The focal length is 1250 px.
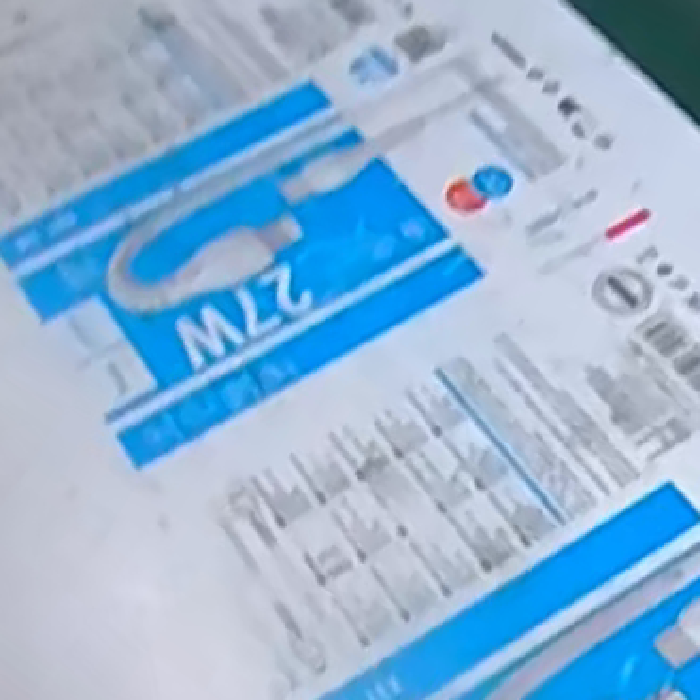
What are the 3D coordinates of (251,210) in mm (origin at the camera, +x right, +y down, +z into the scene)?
(-32, -44, 399)

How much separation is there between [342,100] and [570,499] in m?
0.158

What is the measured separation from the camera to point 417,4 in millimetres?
448

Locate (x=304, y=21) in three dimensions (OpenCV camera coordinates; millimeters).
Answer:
(-17, -115, 444)

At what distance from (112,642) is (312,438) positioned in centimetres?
8.1

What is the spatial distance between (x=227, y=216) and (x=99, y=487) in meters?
0.101

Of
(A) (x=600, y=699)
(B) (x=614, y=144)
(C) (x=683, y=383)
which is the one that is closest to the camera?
(A) (x=600, y=699)

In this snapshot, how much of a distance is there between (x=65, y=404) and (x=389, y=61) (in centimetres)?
16.5

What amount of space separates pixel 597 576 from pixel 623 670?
0.085 feet

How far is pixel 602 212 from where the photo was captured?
39.9 centimetres

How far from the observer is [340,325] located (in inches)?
14.89

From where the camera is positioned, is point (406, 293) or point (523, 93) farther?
point (523, 93)

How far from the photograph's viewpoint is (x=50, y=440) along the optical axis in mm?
356

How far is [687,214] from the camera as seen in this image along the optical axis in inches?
15.73

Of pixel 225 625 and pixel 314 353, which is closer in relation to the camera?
pixel 225 625

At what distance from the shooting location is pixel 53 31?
0.441 meters

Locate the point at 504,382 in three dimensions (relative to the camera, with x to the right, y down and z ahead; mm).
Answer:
(44, 10, 366)

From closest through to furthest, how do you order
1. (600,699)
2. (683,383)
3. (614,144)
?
(600,699) < (683,383) < (614,144)

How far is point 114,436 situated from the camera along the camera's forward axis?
35.6 cm

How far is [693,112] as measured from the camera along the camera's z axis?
425 mm

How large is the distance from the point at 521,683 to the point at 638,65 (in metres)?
0.221

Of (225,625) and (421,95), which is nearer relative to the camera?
(225,625)

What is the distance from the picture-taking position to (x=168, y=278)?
386mm
